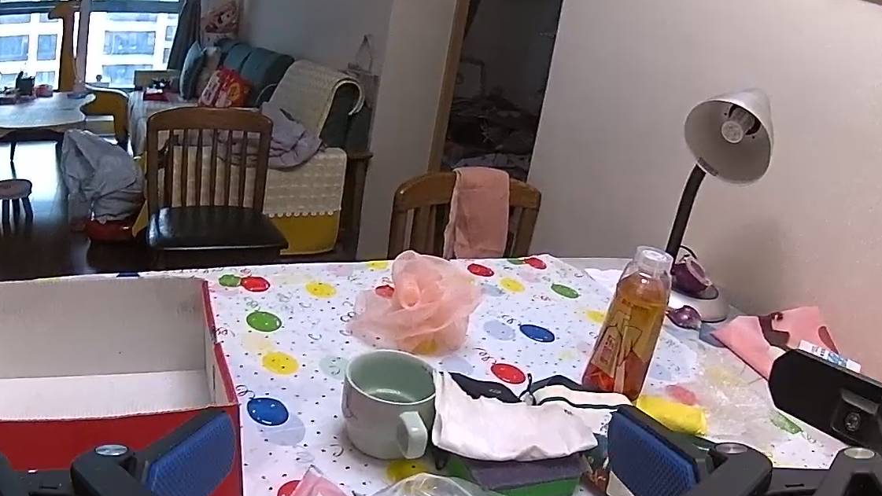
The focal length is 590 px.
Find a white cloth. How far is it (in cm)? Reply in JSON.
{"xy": [469, 427], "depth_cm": 48.7}
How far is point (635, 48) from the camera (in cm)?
120.4
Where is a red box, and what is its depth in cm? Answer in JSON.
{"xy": [36, 370], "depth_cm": 49.5}
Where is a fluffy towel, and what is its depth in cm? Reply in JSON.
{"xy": [482, 189], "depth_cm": 143.9}
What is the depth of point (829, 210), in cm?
85.4
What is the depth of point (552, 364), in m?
0.71
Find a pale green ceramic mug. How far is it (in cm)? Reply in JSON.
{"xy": [404, 420], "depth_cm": 47.0}
